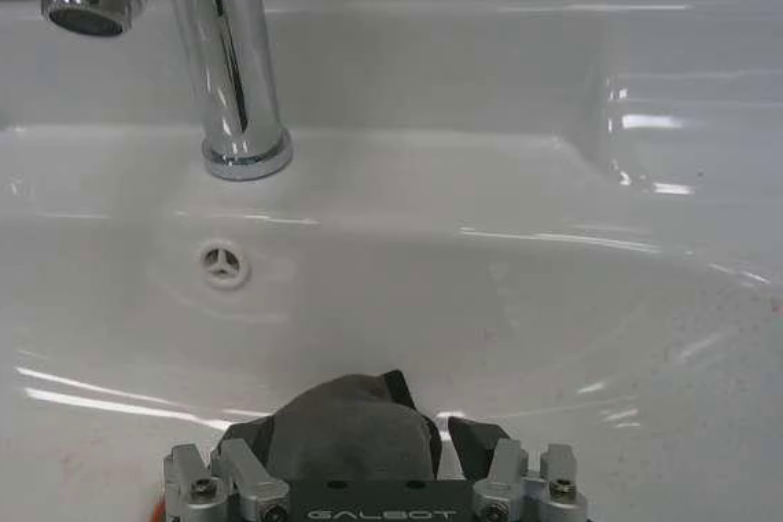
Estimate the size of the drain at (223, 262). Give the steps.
Physical span ≈ 2.6 cm
Opposite edges: (217, 239), (231, 288)
Span in the image = sqrt((231 - 217)^2 + (288 - 239)^2) = 51 px
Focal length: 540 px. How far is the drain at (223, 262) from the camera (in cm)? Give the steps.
Distance from the camera = focal length * physical span / span in the image = 540 * 2.6 / 51 = 27.5 cm
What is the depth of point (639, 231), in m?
0.245
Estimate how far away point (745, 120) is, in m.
0.259
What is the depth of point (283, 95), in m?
0.311
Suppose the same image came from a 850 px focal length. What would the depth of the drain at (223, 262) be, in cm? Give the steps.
Distance from the camera = focal length * physical span / span in the image = 850 * 2.6 / 51 = 43.3 cm
